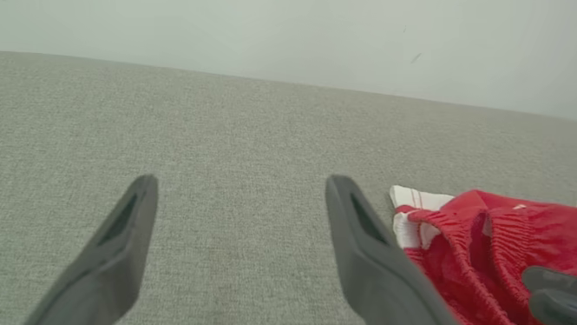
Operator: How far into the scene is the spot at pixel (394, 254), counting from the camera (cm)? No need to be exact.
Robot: 8 cm
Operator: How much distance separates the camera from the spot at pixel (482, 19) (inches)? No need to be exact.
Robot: 24 in
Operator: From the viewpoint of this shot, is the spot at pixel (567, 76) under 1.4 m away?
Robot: Yes
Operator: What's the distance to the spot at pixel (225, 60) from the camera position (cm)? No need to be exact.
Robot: 58 cm
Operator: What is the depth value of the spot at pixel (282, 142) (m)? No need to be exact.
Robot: 0.32 m
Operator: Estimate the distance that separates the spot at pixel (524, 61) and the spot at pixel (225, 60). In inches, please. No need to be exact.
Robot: 17 in
